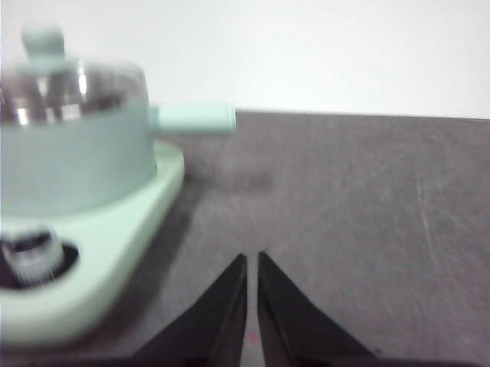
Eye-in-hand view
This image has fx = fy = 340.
Q: Relative to the gripper, how far over to the left or right is the steamer near (x=73, y=154) (inches)? Just the number. Count right as positive.
A: -5.4
Q: how far do I still have to push forward to be even with the steamer near (x=73, y=154)
I need it in inches. Just the number.
A: 6.0
